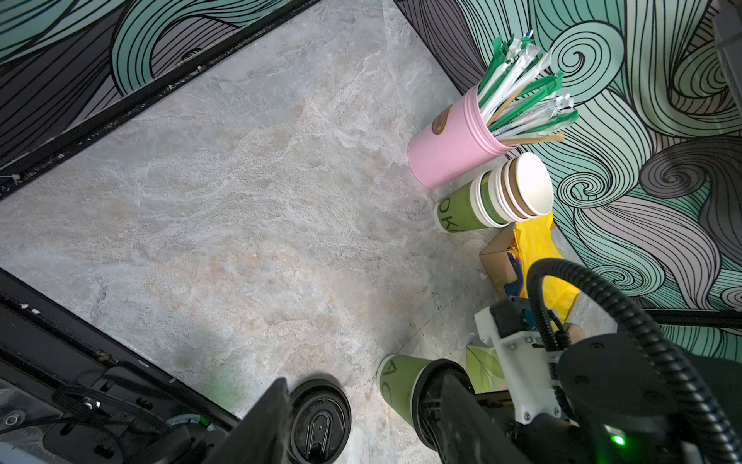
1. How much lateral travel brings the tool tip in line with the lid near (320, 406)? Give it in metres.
About 0.054 metres to the left, I think.
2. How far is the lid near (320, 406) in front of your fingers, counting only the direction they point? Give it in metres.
About 0.132 metres.
